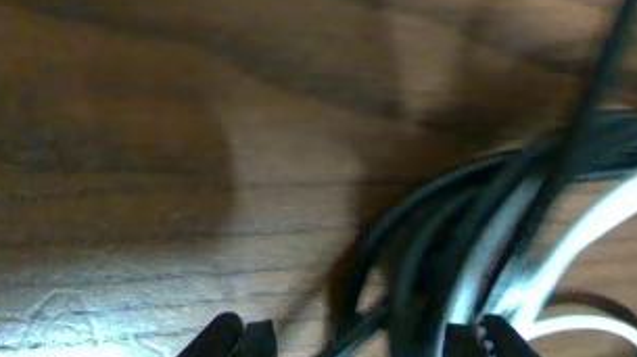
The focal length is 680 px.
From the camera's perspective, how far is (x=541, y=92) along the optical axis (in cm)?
13.0

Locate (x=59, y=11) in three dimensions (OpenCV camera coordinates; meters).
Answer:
(-0.035, -0.023, 0.094)

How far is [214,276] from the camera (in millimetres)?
115

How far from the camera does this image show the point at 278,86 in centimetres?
10.9

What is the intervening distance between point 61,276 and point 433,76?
0.069 m

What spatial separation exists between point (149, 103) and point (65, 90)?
0.012m

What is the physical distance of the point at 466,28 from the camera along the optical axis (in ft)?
0.391

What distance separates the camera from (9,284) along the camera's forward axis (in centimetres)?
10.3

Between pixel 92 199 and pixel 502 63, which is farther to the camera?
pixel 502 63

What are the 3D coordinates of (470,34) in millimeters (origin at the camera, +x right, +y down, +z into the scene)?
(28, -26, 120)

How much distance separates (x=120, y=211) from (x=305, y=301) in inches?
1.45

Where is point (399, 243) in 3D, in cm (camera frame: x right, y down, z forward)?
(1.5, 1.1, 12.4)

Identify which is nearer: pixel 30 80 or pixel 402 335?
pixel 30 80

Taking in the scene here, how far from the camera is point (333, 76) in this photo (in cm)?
11.2

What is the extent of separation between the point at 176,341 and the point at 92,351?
0.013 metres

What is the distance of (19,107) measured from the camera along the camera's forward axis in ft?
0.314

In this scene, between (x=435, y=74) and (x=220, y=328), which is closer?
(x=220, y=328)

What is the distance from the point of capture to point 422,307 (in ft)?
0.389

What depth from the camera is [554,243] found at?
0.409ft

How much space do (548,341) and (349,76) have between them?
7.9cm

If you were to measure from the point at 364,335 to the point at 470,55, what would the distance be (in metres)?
0.054
